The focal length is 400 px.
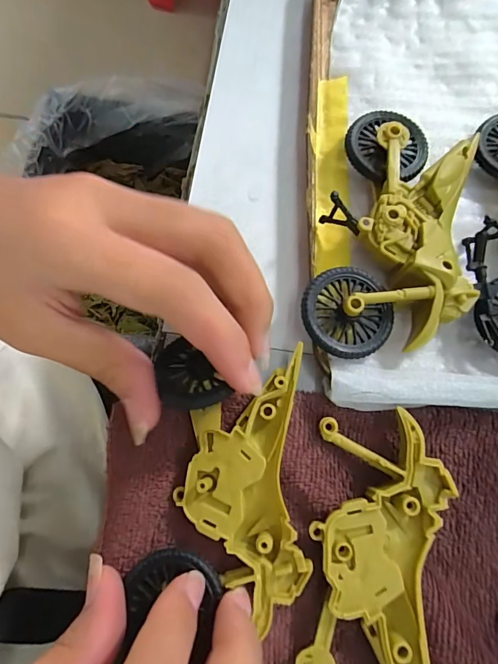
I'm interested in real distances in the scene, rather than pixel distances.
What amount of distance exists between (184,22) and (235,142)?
1.295m

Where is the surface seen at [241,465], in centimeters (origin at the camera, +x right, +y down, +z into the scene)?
(-0.3, 5.1, 15.5)

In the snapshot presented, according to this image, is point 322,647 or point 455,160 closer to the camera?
point 322,647

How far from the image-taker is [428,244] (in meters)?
0.165

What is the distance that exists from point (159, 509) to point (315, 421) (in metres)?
0.071

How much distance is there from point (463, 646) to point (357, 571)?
0.146ft

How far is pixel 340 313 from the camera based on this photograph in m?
0.165

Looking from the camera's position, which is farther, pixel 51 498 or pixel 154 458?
pixel 51 498

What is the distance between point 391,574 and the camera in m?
0.146

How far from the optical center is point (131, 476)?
160 millimetres

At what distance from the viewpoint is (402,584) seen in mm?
146

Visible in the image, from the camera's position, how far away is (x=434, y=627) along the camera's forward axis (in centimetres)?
14.4

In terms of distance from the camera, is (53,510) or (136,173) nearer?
(53,510)

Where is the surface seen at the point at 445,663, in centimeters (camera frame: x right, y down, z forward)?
(7.0, 11.8, 14.2)

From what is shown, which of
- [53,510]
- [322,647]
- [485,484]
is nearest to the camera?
[322,647]

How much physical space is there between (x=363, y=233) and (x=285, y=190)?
47 millimetres

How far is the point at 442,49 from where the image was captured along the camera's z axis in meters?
0.212

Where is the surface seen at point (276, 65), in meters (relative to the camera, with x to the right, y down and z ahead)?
(0.014, -0.140, 0.210)

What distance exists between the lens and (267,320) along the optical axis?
0.143 m

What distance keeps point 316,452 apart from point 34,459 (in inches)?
7.19

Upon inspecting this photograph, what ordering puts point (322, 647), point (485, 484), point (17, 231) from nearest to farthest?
point (17, 231)
point (322, 647)
point (485, 484)

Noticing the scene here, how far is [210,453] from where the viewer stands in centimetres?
15.7

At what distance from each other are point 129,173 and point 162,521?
81.8cm
